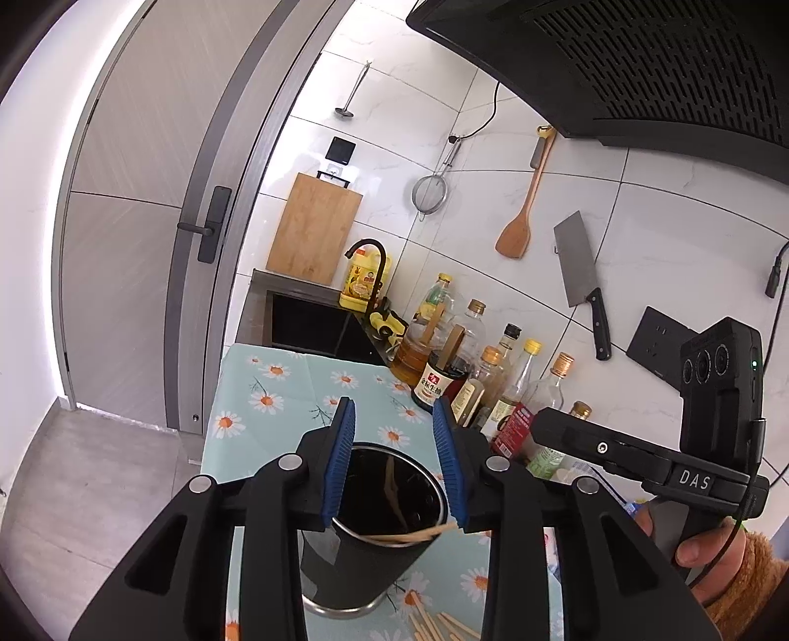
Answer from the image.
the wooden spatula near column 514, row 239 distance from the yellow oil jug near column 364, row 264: 598 mm
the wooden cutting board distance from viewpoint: 1016 mm
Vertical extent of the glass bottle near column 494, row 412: 239 mm
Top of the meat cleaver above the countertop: 488 mm
